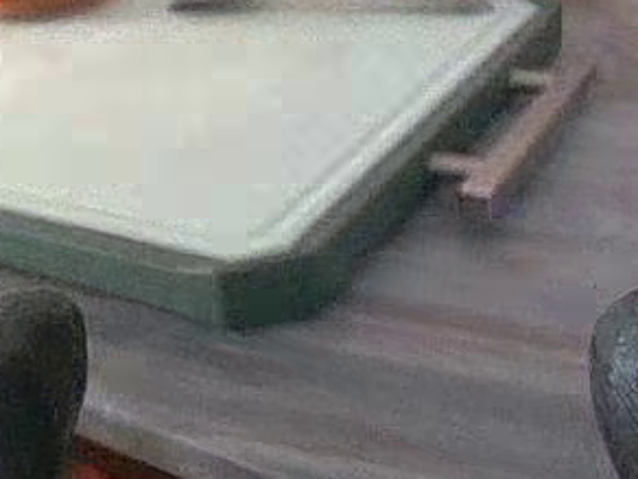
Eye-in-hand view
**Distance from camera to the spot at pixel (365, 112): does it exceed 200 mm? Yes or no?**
Yes.

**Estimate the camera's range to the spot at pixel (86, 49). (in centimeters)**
47.2

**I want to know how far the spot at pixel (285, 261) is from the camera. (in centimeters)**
25.9

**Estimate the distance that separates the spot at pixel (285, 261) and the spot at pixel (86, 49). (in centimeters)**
26.3

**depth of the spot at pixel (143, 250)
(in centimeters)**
27.5

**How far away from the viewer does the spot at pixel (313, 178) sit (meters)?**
0.302

